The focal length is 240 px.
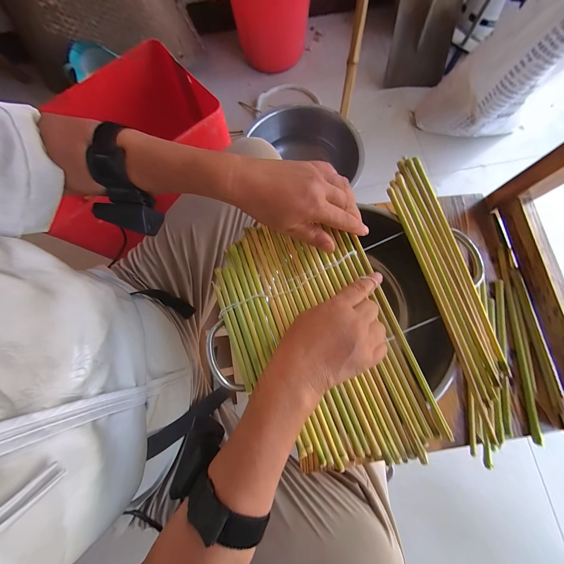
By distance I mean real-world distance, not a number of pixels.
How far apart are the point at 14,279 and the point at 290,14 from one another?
114.1 cm

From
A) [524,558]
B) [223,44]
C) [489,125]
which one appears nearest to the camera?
[524,558]

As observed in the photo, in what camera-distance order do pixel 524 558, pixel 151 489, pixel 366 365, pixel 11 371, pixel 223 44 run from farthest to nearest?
pixel 223 44, pixel 524 558, pixel 151 489, pixel 366 365, pixel 11 371

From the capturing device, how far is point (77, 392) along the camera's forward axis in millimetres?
194

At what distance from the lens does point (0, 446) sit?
14.0 cm

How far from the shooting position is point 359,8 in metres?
0.689

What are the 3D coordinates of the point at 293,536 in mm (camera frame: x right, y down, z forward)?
(13, 274, 263)

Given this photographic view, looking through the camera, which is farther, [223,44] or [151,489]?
[223,44]

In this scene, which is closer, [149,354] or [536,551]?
[149,354]

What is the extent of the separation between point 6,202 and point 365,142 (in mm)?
1127

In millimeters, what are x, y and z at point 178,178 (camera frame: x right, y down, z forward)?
(-102, -102, 241)

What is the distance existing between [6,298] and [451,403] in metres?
0.477

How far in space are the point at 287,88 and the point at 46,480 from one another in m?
1.219

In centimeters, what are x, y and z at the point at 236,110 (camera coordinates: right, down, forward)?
(-18.6, -69.8, 99.8)

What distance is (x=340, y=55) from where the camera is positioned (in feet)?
3.376

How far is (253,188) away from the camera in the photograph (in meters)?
0.231

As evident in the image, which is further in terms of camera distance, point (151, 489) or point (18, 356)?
point (151, 489)

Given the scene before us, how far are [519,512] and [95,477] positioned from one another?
1081 mm

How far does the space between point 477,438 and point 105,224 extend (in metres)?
0.647

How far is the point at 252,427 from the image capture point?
0.204m

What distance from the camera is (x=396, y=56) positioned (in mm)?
999

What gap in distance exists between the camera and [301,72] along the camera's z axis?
1.026 meters

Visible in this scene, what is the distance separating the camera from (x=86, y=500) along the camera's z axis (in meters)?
0.176
